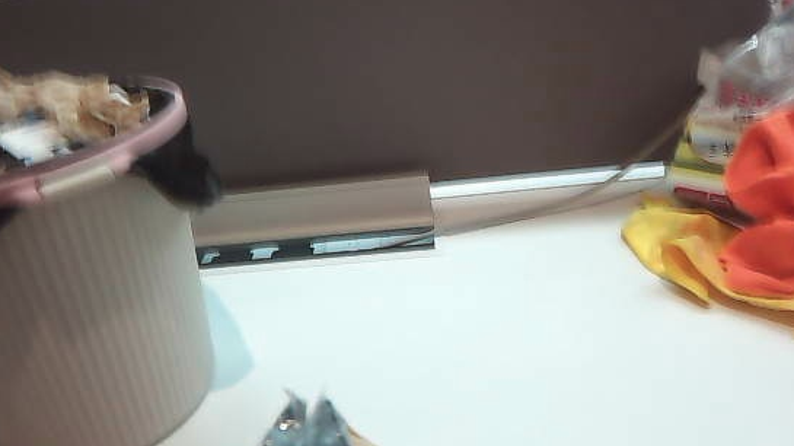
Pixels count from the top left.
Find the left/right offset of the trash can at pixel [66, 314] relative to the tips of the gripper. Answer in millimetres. Left: 212 millimetres.
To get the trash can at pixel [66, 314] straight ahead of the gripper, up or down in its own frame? Down.
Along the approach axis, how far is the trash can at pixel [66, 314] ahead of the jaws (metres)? 0.279 metres.
